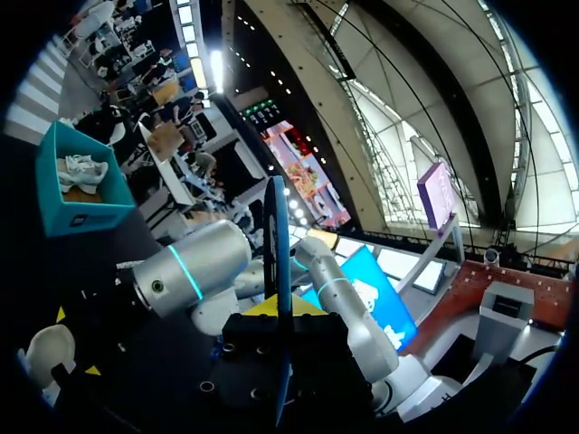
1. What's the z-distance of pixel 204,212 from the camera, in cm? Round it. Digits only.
349
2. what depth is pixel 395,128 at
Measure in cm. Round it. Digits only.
460
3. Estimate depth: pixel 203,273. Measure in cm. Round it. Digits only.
24
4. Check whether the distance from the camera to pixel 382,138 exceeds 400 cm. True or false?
True
